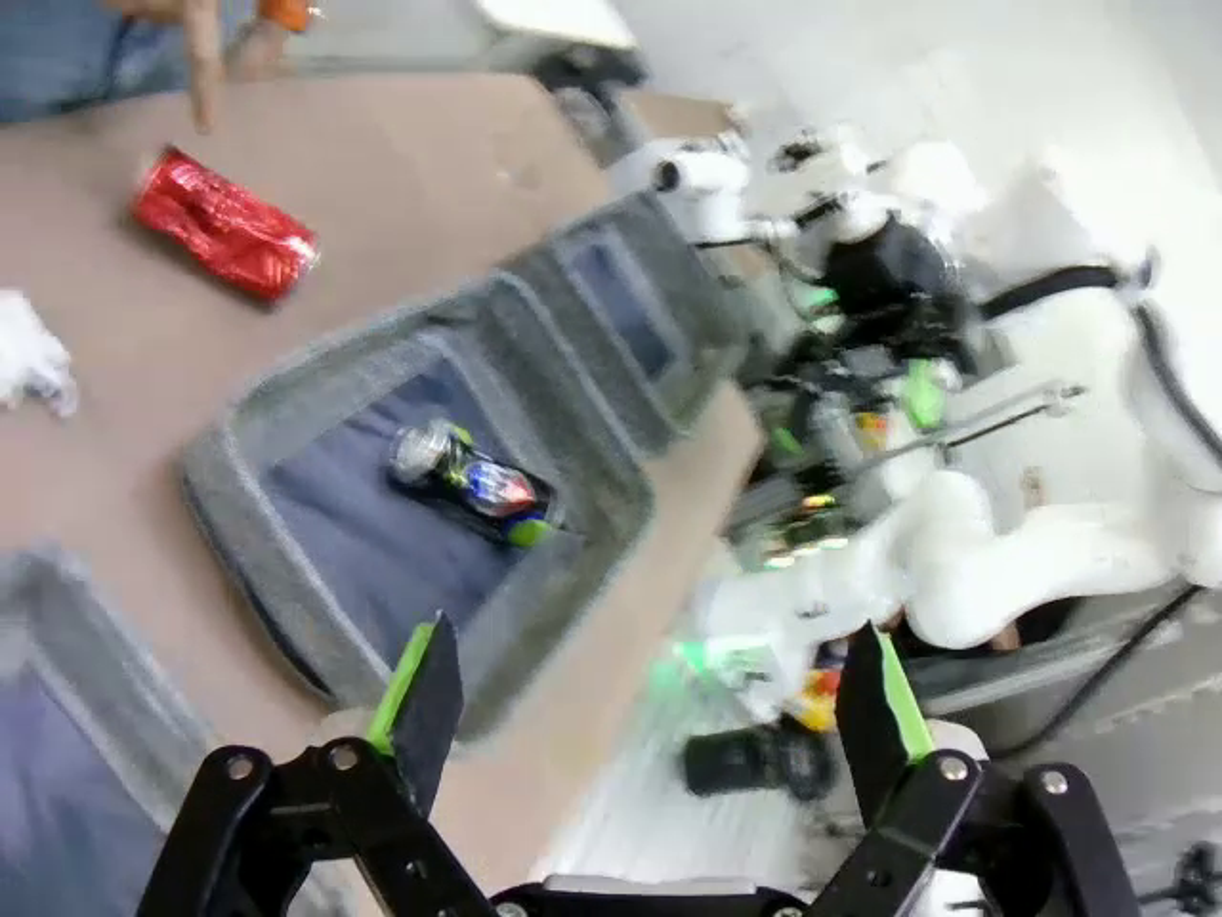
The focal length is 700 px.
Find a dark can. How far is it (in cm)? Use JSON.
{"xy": [440, 467], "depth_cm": 42.7}
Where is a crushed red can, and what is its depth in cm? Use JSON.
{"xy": [260, 249], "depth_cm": 37.6}
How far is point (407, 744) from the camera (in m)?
0.112
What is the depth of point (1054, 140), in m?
2.641
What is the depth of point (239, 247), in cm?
36.8
